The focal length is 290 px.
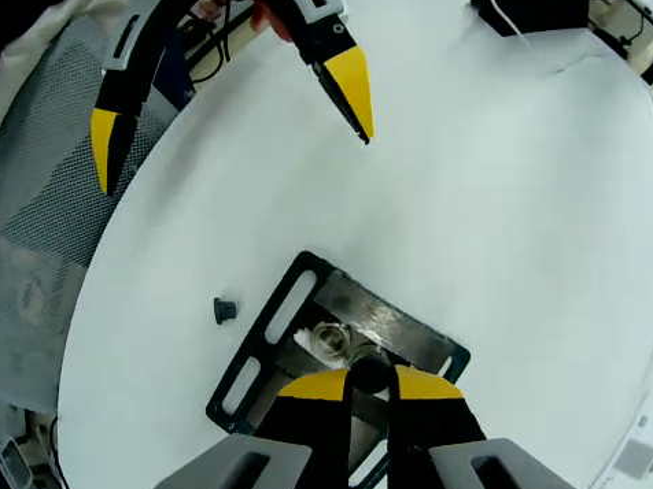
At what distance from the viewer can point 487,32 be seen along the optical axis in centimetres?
22.1

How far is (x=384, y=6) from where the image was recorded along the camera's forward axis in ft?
0.785

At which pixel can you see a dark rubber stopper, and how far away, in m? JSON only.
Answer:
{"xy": [369, 373], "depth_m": 0.118}

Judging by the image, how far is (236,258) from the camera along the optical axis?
20.4cm

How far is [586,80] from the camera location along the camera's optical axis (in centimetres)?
19.9

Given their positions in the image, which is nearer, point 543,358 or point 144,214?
point 543,358

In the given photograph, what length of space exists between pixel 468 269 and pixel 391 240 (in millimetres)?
58

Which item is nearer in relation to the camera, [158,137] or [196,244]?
[196,244]

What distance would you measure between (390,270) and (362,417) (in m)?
0.097

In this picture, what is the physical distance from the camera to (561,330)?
0.166 metres

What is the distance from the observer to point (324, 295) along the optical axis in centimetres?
14.9

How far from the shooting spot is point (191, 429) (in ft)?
0.608

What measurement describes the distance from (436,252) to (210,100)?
23.8cm

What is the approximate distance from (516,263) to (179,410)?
29.0 centimetres

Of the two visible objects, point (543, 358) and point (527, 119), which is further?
point (527, 119)

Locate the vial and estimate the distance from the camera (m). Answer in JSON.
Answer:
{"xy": [328, 339], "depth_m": 0.142}

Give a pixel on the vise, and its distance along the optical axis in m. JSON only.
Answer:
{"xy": [264, 355], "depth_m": 0.186}

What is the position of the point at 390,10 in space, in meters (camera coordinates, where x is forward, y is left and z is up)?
(0.237, -0.061, 0.257)

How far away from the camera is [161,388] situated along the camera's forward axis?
0.194 metres

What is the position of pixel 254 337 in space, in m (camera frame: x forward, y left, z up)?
(0.189, 0.050, -0.064)
